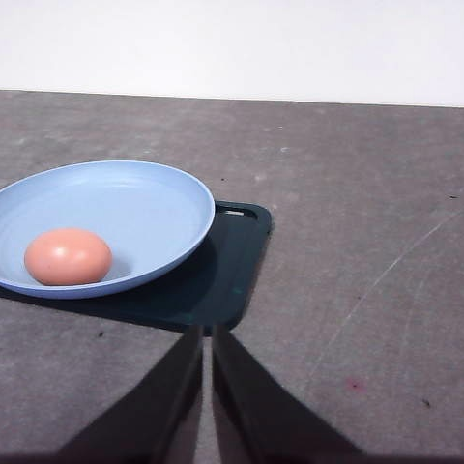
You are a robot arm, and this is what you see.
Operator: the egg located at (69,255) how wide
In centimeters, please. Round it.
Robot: Just about 4 centimeters.
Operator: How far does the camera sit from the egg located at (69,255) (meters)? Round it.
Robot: The camera is 0.29 meters from the egg located at (69,255).
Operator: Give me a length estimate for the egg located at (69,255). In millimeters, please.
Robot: 59 millimeters end to end.
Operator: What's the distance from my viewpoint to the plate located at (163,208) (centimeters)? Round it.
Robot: It's about 40 centimeters away.
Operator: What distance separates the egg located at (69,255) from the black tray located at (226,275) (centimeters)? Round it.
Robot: Around 11 centimeters.
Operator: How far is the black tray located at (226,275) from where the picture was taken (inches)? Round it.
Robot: 13 inches, roughly.
